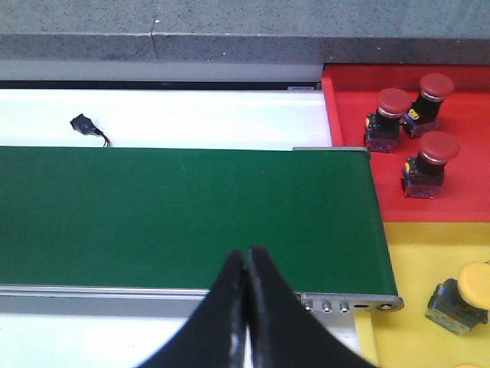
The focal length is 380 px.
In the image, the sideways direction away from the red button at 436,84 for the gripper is left.
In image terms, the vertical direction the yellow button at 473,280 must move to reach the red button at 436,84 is up.
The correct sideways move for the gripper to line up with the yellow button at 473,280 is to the right.
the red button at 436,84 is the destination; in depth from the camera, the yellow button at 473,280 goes farther
